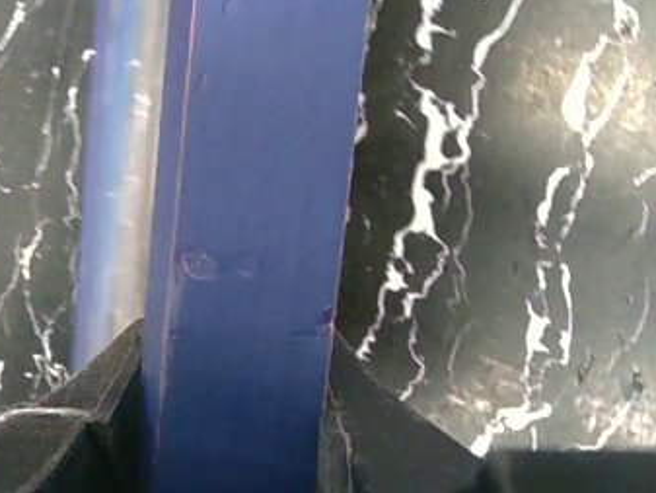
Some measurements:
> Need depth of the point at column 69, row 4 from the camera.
About 40.9 centimeters.
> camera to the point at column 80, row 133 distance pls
About 42.0 centimeters.
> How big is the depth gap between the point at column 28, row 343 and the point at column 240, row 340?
About 33.9 centimeters.
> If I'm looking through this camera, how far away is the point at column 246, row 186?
About 9.7 centimeters.
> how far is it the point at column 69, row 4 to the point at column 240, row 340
About 35.5 centimeters.
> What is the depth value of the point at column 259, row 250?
About 9.9 centimeters.
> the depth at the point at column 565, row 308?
About 37.1 centimeters.
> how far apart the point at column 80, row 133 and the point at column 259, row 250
About 34.7 centimeters.
